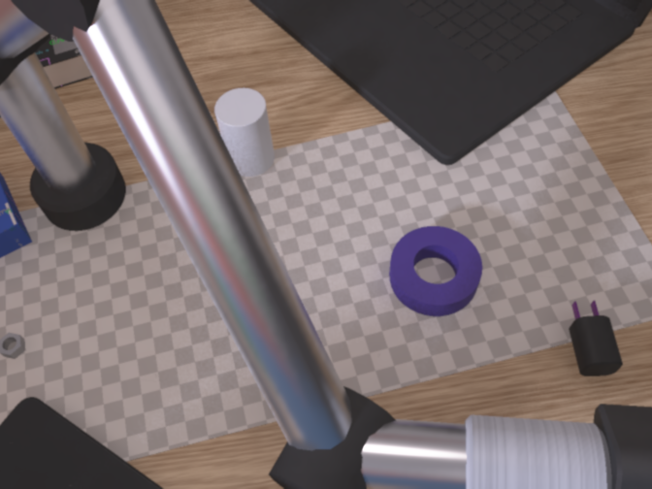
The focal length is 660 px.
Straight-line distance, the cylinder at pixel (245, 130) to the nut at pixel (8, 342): 235 millimetres.
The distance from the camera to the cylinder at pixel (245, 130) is 500 millimetres.
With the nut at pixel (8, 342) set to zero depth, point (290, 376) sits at -146 millimetres.
